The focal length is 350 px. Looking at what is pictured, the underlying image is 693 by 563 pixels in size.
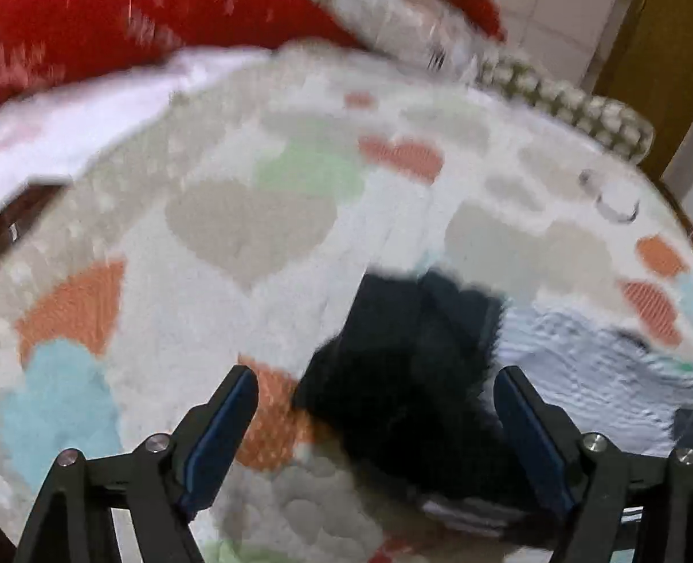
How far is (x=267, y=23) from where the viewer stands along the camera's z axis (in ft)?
1.638

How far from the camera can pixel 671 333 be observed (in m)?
0.231

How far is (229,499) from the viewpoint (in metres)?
0.126

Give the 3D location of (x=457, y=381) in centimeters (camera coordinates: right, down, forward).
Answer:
(4.8, 4.4, 14.5)

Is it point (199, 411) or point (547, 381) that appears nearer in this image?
point (199, 411)

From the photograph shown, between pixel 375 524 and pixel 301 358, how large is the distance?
0.092m

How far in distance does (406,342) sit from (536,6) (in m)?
2.180

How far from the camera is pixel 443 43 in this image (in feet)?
1.823

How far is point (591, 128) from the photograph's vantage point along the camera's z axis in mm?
541

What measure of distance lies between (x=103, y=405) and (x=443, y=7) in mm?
901

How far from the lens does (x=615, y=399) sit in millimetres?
167

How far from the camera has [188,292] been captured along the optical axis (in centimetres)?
19.4

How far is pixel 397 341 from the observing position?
155mm

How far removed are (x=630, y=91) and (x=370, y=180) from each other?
2.867m

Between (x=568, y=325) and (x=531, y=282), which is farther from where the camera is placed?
(x=531, y=282)

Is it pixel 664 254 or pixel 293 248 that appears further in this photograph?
pixel 664 254

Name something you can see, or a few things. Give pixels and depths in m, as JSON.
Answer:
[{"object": "patterned cushion", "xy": [552, 95], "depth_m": 0.540}, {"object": "striped blue-and-white garment", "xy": [638, 393], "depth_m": 0.169}, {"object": "heart-patterned bedspread", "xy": [242, 221], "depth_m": 0.241}]

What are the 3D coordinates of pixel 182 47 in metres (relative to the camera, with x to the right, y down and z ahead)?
(-0.296, -0.401, 0.466)
